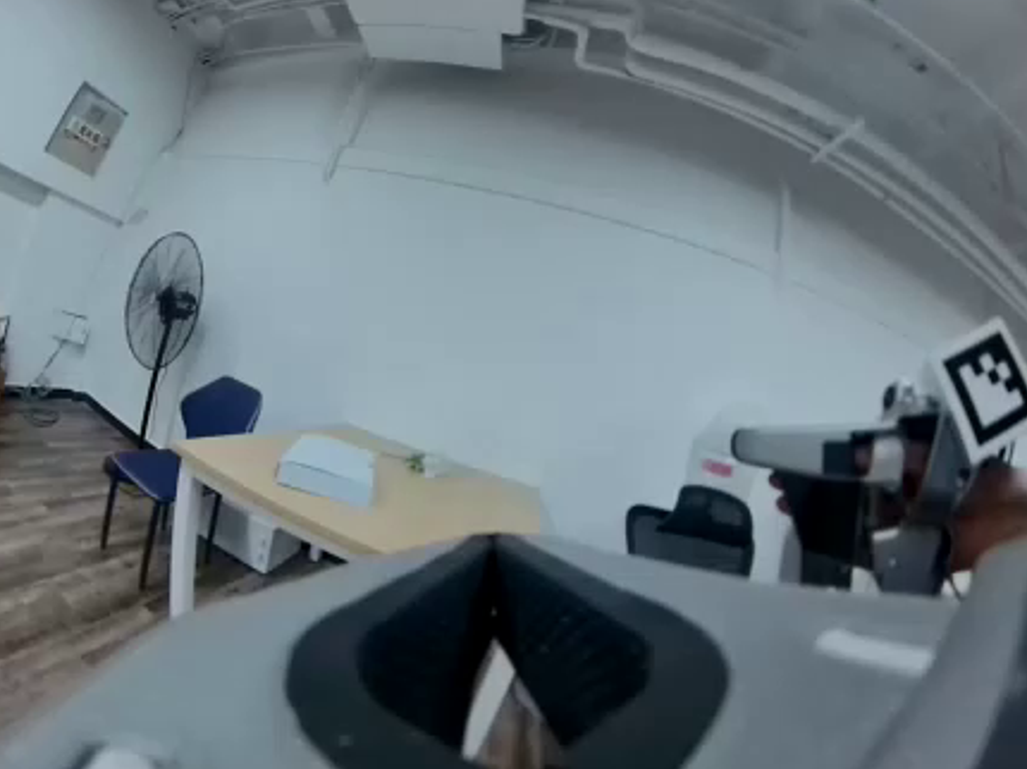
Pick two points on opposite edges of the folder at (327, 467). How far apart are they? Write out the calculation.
Actual span ≈ 25.6 cm
Endpoints: (283, 456), (374, 480)
Apparent span = √((374 − 283)² + (480 − 456)²) = 94 px
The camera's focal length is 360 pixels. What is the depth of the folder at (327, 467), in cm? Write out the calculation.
Distance from the camera = focal length × actual span / apparent span = 360 × 25.6 / 94 = 98.0 cm
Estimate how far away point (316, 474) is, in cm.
89.2
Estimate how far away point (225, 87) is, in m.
2.461
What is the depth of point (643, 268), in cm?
187.6
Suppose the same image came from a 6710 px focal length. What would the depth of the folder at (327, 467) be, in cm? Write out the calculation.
Distance from the camera = focal length × actual span / apparent span = 6710 × 25.6 / 94 = 1827.4 cm
